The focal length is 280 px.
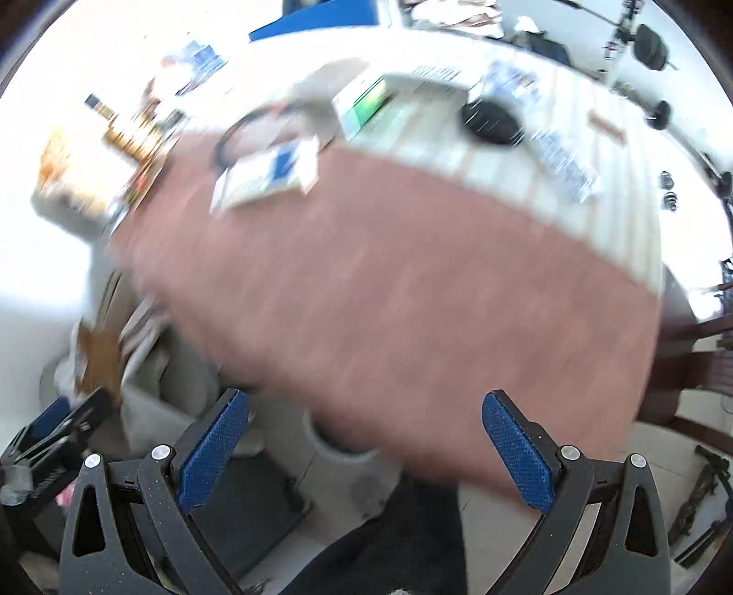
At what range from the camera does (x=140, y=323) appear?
2.021ft

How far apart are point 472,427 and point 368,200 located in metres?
0.273

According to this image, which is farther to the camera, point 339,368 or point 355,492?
point 355,492

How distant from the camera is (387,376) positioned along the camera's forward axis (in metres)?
0.274

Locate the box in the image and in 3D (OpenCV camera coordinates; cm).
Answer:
(266, 176), at (-13.4, -18.5, 34.5)

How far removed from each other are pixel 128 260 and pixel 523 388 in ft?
2.277

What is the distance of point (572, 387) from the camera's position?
0.743ft

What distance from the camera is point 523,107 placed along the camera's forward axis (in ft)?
0.965

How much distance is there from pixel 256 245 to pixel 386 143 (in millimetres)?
218

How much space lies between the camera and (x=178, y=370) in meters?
0.689

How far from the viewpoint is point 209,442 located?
0.240 ft

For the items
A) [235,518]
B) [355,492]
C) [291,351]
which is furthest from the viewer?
[355,492]

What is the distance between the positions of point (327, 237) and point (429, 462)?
0.894 ft

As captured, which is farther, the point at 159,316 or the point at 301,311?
the point at 159,316

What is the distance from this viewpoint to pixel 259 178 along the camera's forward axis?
348 mm

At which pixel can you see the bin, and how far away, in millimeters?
(330,446), 725 millimeters

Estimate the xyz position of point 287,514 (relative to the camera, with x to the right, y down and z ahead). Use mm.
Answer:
(-263, 699, 763)

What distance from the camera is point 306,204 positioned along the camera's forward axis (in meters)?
0.334

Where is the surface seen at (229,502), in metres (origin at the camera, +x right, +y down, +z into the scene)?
(-0.403, 0.578, 0.636)
